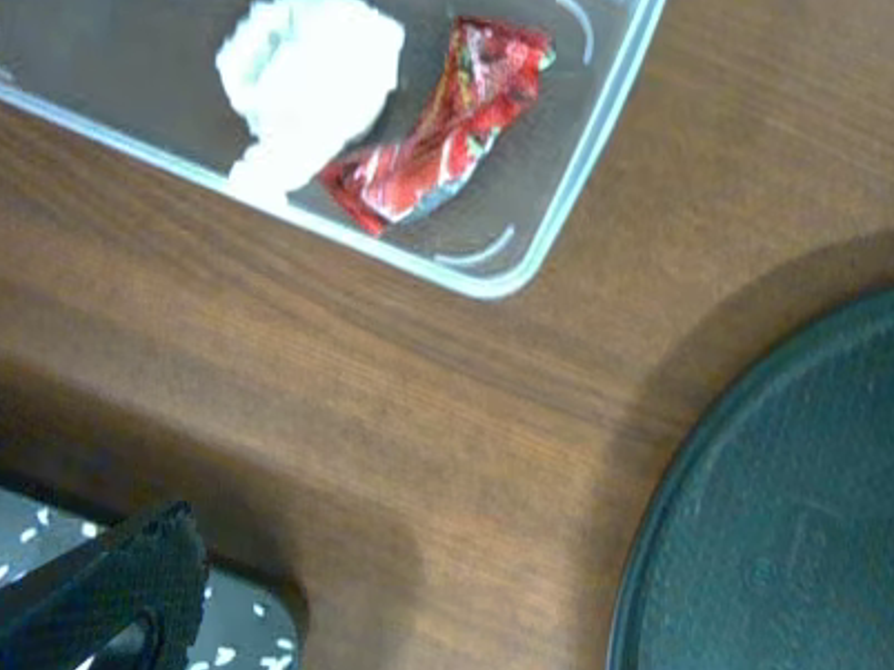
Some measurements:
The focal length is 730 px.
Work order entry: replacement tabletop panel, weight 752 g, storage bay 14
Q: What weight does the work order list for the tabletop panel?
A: 752 g
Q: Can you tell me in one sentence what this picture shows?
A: A wooden surface seen from above holds a clear-rimmed container with a red wrapper and a crumpled white item inside, a dark round object to the right, and a grey item with white specks at the lower left, partly covered by a black gripper part.
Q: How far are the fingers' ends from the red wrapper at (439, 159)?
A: about 22cm
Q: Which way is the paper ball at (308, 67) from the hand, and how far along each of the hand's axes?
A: left 11cm, up 2cm and forward 25cm
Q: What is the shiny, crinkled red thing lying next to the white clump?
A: It looks like a crumpled food or candy wrapper.
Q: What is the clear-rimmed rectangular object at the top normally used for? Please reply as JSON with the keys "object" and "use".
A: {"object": "plastic container", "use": "holding or storing small items or food"}
